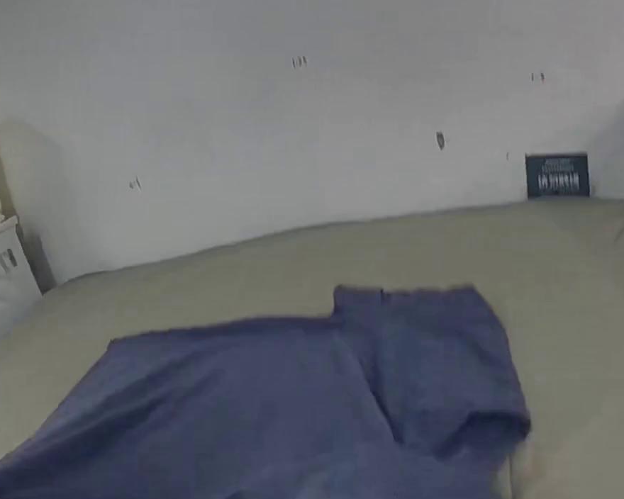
range to the surface at column 534, row 496 (cm) ... 20.7
the surface at column 113, row 483 distance from lens (cm) ... 32.1
measured depth of the surface at column 532, row 291 (cm) ... 47.8
the surface at column 88, row 210 minus the surface at column 594, row 152 depth (cm) ... 52.8
depth to the surface at column 615, row 334 (cm) ... 33.9
measured depth of the surface at column 214, row 347 (cm) ... 51.5
